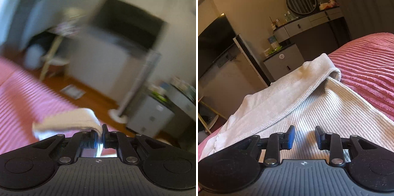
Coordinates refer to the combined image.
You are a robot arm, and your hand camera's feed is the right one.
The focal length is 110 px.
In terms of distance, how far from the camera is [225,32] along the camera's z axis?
3.683 feet

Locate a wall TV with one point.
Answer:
(210, 49)

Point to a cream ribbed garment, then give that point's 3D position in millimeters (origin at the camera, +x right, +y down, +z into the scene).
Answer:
[325,108], at (46, 17, 172)

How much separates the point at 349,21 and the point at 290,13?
0.714 metres

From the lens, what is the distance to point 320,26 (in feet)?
4.581

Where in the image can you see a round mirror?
(301,5)

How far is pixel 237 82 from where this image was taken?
61.07 inches

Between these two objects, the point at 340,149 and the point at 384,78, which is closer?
the point at 340,149

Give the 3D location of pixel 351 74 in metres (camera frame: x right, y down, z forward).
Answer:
(0.108, -0.048, 0.202)

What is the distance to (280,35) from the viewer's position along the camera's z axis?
107.0 centimetres

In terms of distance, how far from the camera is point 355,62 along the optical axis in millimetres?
223

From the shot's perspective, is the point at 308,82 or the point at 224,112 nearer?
the point at 308,82

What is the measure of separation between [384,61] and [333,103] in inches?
6.17

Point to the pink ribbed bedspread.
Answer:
(385,72)

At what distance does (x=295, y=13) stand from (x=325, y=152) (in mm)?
1616

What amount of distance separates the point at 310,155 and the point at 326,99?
0.098m

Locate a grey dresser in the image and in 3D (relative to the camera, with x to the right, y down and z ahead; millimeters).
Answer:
(284,63), at (-124, -365, 1152)

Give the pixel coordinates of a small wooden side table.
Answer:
[199,117]

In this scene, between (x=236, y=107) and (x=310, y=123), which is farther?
(x=236, y=107)

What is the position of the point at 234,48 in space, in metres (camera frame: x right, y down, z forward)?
(-0.889, -0.710, 1.333)

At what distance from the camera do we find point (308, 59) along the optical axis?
5.286 ft

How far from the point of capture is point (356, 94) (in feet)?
0.504

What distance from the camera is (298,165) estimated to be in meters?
0.053
